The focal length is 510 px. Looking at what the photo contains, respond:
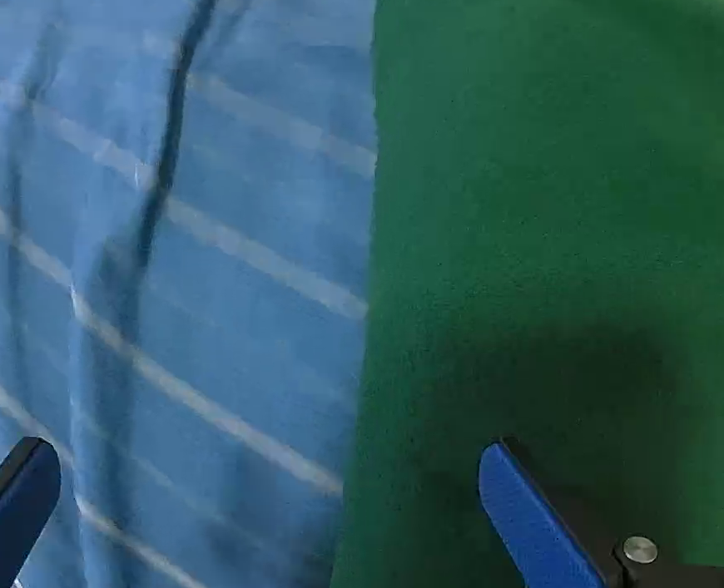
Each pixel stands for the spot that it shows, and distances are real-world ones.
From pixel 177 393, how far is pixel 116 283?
5.8cm

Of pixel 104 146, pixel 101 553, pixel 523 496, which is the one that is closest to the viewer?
pixel 523 496

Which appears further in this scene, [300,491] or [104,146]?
[104,146]

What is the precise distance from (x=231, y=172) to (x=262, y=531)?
6.21 inches

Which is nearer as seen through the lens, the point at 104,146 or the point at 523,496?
the point at 523,496

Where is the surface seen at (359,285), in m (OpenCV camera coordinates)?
(-0.001, -0.003, 0.210)

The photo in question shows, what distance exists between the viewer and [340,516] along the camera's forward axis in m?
0.181

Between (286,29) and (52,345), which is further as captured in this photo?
(286,29)

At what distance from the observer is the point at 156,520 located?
7.00 inches

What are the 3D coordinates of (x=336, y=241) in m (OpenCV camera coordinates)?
(-0.011, -0.022, 0.216)

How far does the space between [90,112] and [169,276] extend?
115 mm

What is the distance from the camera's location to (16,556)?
0.234 feet

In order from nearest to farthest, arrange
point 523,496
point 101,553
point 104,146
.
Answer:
point 523,496 → point 101,553 → point 104,146

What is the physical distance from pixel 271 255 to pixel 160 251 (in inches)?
2.02

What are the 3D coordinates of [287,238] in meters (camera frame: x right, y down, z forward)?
(-0.032, -0.024, 0.217)

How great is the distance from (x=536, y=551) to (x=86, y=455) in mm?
175

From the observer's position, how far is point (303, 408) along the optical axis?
19.4cm

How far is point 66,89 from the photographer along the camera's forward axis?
24.6cm

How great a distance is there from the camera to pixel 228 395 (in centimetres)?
19.6

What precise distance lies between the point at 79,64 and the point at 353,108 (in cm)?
17.2

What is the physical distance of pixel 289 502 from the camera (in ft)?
0.600

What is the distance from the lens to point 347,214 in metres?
0.220

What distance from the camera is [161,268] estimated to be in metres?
0.212
